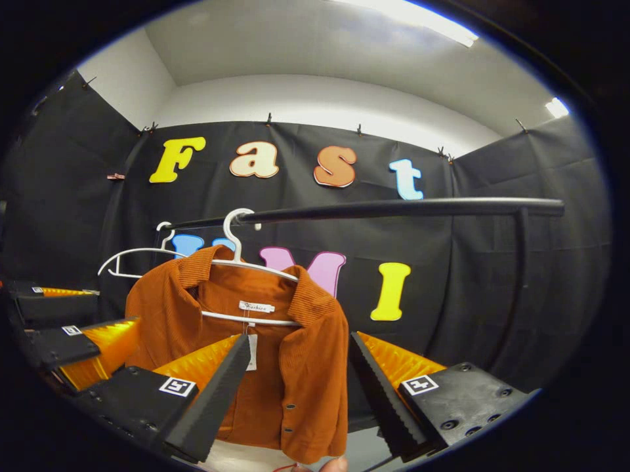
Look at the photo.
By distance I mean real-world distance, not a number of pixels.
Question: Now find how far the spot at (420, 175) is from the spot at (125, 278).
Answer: About 171.6 cm

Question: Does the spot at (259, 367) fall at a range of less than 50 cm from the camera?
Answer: Yes

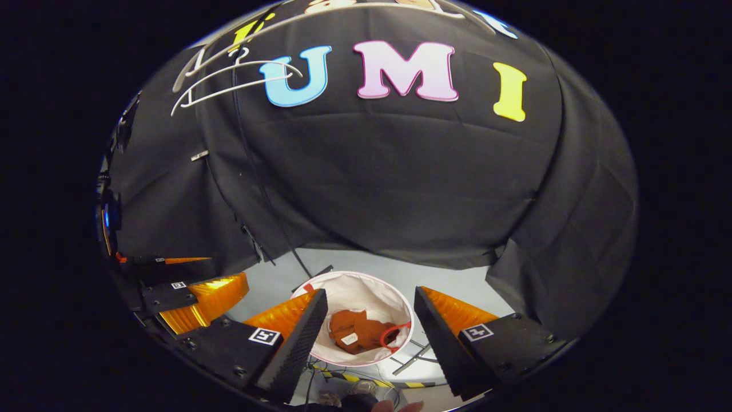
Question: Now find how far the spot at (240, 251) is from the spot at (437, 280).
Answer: About 135.8 cm

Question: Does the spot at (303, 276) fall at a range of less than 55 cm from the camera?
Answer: No

